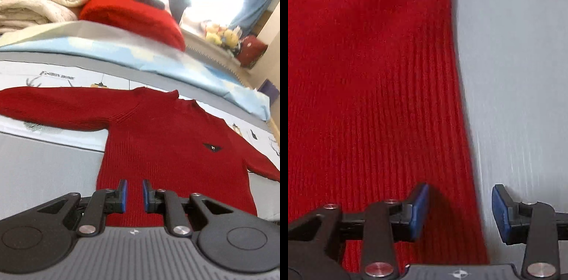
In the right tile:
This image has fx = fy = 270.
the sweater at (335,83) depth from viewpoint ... 22.7 centimetres
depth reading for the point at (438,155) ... 18.8 centimetres
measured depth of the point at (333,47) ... 23.7 centimetres
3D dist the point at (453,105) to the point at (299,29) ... 19.7 centimetres
